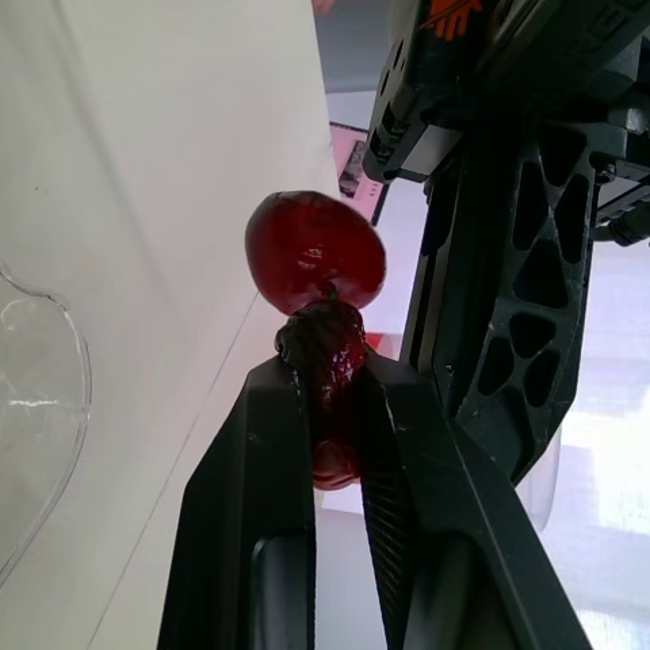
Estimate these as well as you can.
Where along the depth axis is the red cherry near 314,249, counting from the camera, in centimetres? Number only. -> 10
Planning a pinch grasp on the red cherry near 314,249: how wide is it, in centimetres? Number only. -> 3
